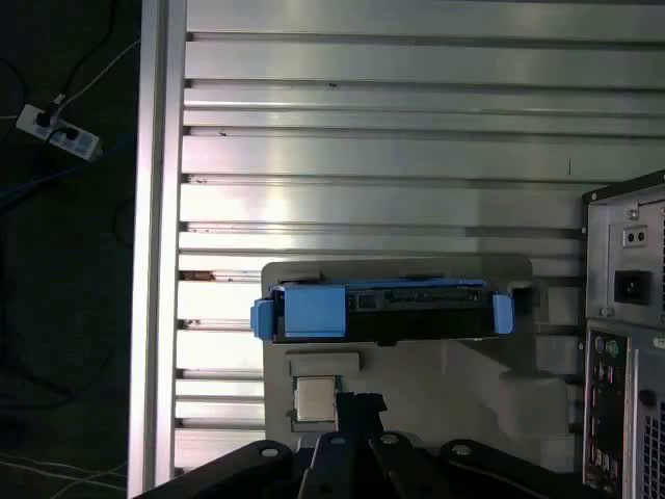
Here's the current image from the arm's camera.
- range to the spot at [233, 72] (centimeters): 34.4
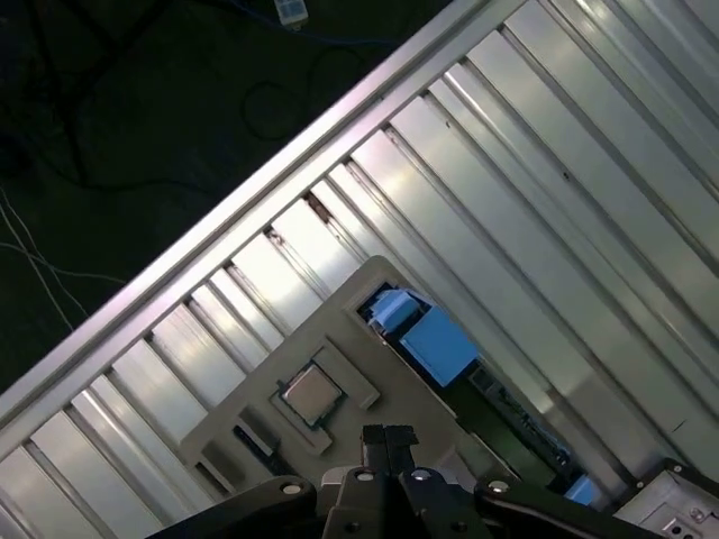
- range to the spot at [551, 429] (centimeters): 33.5
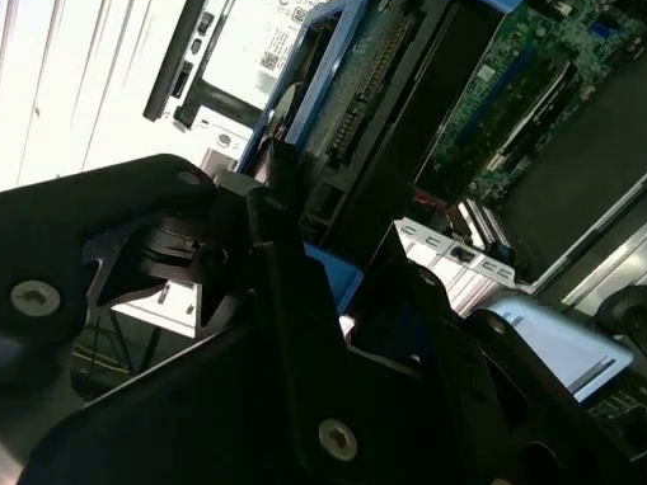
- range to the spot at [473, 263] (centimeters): 40.5
